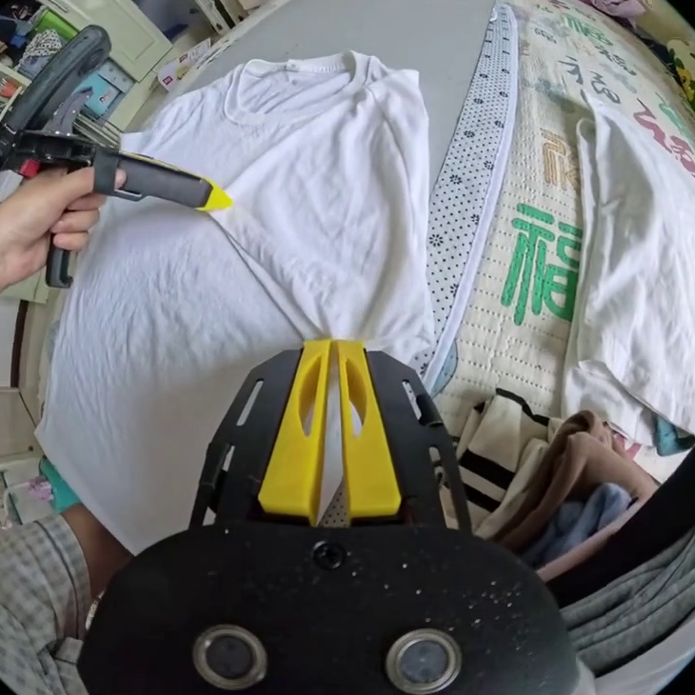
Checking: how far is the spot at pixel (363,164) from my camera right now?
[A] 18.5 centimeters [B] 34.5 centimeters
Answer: A
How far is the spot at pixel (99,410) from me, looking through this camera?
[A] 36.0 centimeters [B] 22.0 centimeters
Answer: B
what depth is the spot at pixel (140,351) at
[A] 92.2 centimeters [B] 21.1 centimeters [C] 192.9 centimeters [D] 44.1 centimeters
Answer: B
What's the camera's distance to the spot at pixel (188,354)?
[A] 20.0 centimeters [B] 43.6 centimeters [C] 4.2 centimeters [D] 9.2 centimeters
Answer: A
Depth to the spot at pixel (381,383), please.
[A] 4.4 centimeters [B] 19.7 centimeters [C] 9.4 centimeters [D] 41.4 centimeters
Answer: C
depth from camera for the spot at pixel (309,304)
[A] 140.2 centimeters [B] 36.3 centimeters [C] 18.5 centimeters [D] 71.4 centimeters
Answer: C
